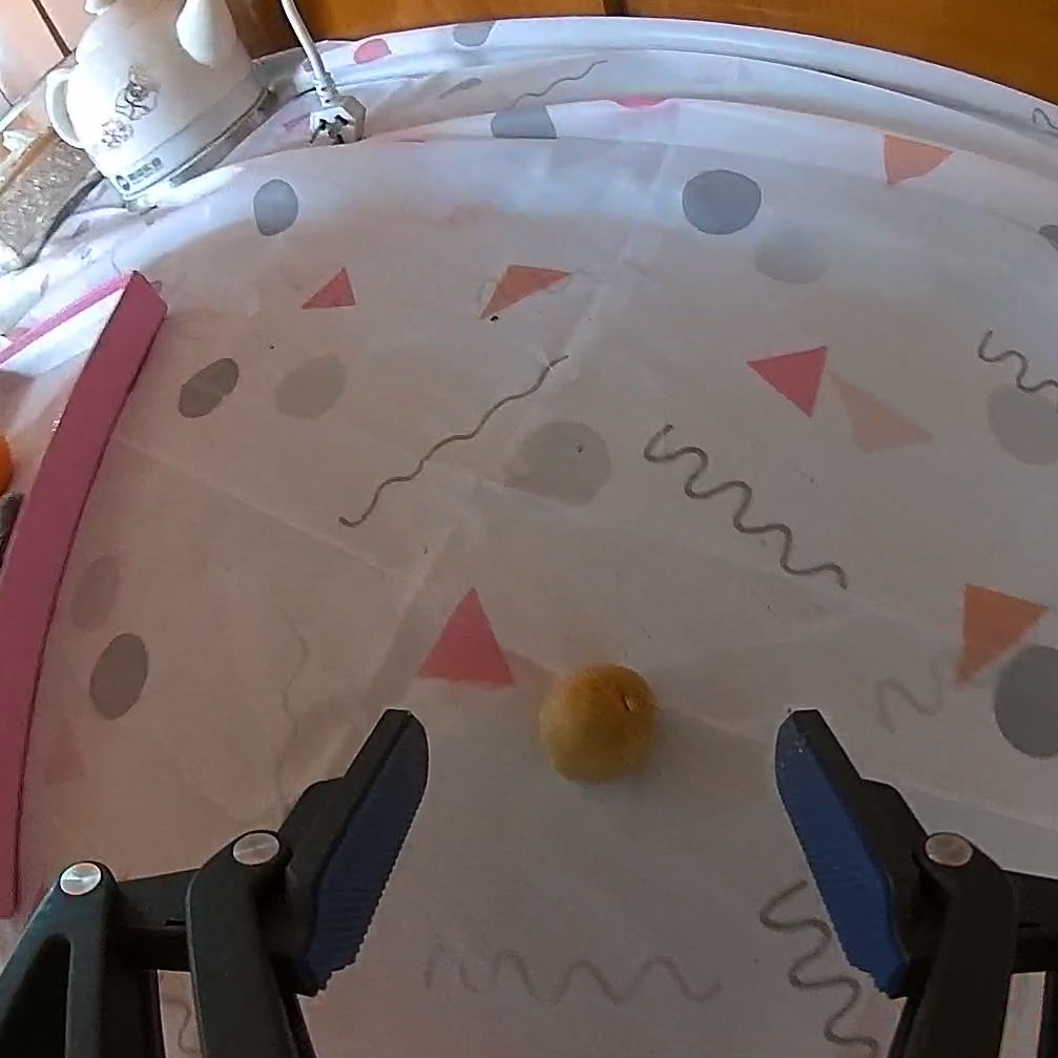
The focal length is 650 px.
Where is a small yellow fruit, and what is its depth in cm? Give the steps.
Location: (599, 710)
Opposite edges: (598, 664), (598, 781)
Size in the image = 781 - 664 = 117 px
Real size: about 2.5 cm
Distance from the camera = focal length * real size / size in the image = 650 * 2.5 / 117 = 13.9 cm
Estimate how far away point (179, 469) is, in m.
0.208
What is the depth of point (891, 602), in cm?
15.3
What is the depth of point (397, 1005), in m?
0.123
